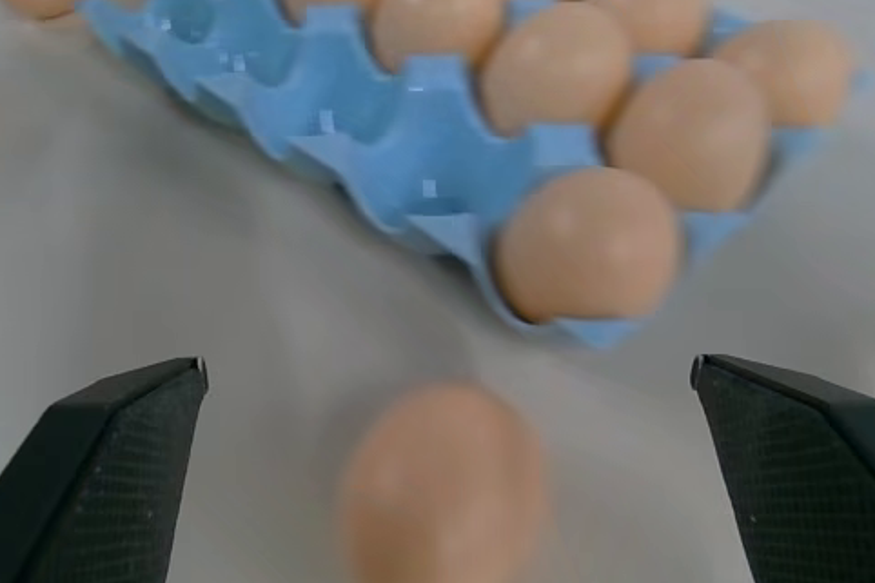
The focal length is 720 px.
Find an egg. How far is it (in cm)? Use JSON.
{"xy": [442, 494], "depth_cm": 12.9}
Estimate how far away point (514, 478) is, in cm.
13.6
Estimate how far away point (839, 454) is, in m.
0.070
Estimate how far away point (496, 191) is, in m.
0.206
